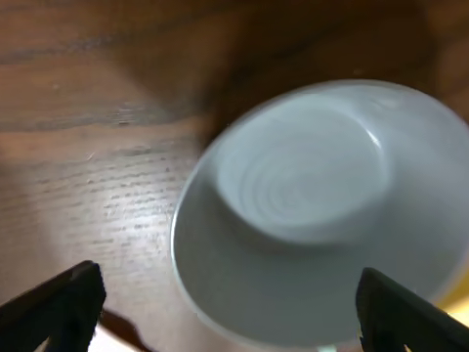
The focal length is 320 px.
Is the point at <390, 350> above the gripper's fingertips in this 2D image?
No
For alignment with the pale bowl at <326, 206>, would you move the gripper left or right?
Right
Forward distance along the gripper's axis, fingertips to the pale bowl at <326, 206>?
~7.1 cm
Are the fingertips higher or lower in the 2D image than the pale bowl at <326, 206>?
Lower
